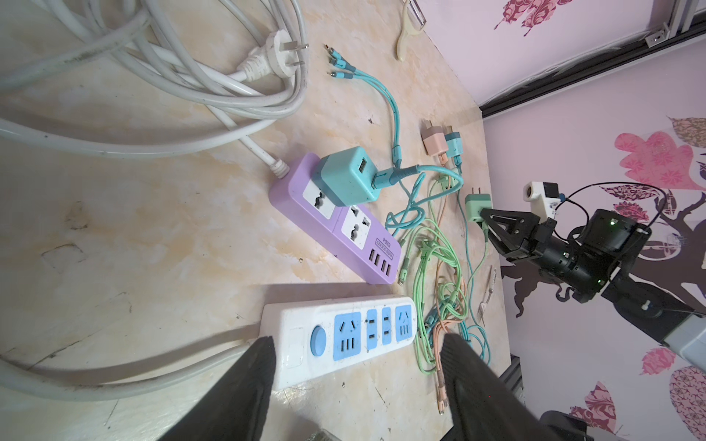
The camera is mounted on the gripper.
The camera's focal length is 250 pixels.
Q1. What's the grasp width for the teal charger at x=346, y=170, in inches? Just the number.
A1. 2.0

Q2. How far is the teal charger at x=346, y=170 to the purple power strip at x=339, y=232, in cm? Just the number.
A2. 6.4

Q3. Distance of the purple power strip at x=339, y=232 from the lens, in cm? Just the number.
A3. 23.0

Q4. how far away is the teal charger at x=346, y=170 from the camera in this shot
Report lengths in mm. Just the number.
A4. 187

